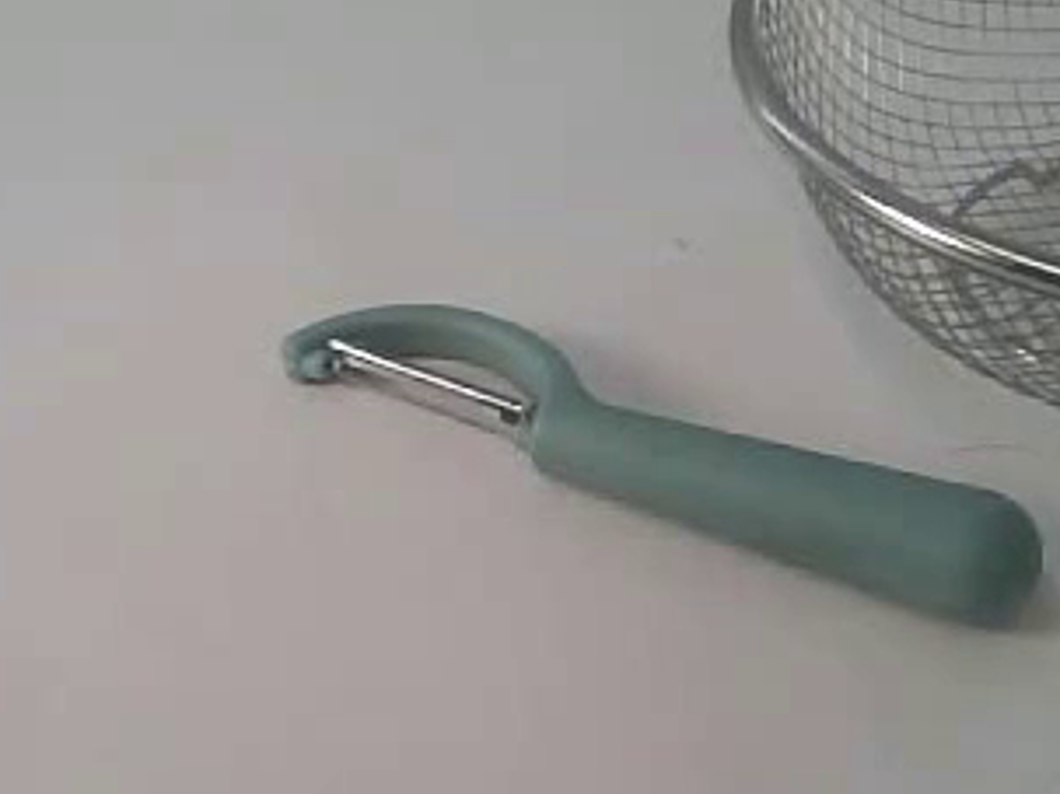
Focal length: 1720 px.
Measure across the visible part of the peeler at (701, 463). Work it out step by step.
Physical size ≈ 16.4 cm
Endpoints: (308, 325), (1041, 582)
Apparent size = √((1041 − 308)² + (582 − 325)²) = 777 px
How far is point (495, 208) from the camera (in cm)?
43.1
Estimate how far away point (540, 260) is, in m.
0.412
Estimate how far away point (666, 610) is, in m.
0.320
